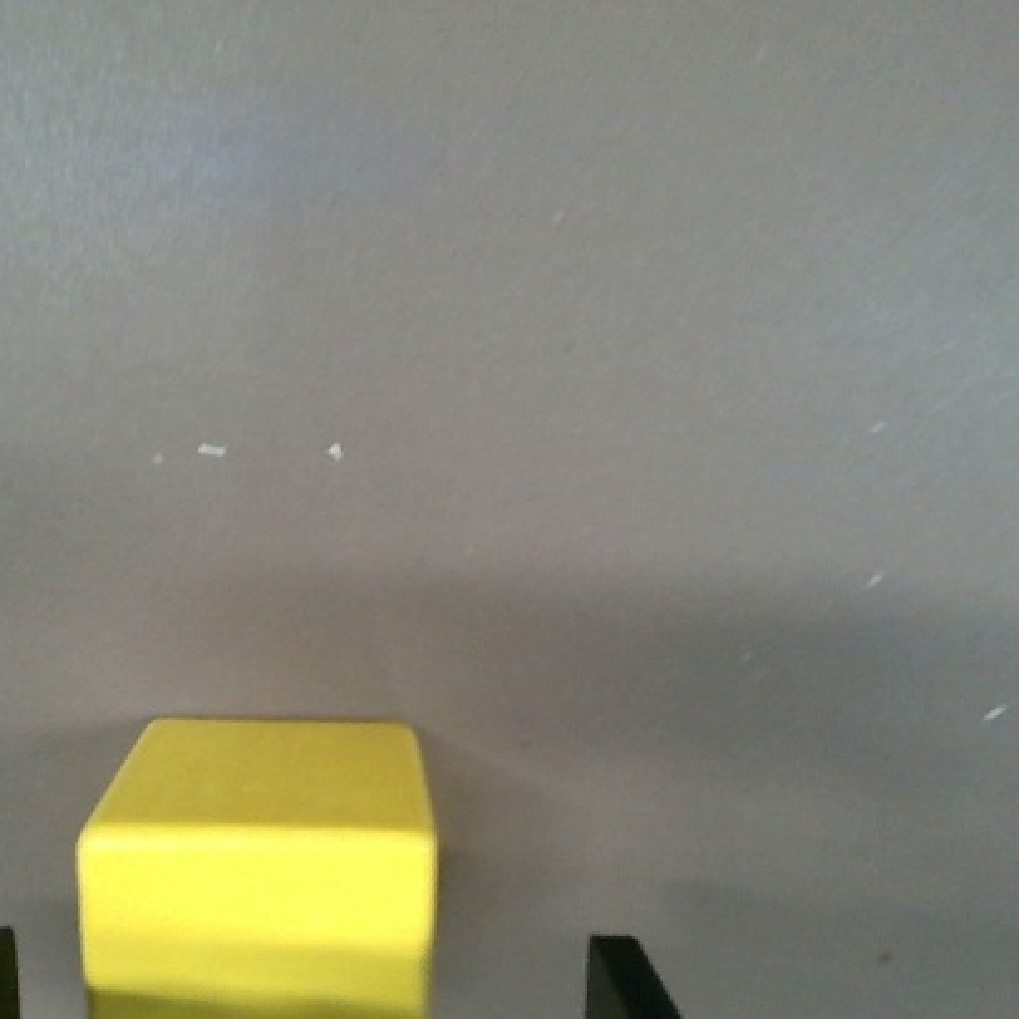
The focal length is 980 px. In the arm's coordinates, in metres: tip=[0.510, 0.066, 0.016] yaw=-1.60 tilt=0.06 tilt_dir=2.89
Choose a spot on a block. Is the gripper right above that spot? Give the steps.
Block: pixel (254, 852)
Going straight down, the gripper lands at: (311, 959)
Error right in the image ≈ -0.006 m
Error up in the image ≈ 0.030 m
Image right, in the arm's axes = (cos(yaw), sin(yaw)) = (cos(-1.60), sin(-1.60)) = (-0.029, -1.000)
Image up, in the arm's axes = (-sin(yaw), cos(yaw)) = (1.000, -0.029)
Move = error right * image right + error up * image up = -0.006 * (-0.029, -1.000) + 0.030 * (1.000, -0.029) = (0.030, 0.005) m
Target = tip + move = (0.510, 0.066) + (0.030, 0.005) = (0.540, 0.071) m
Distance to move = sqrt(0.030^2 + 0.005^2) = 0.030 m
Lined up (within 0.02 m)? 0.030 >= 0.02, so no
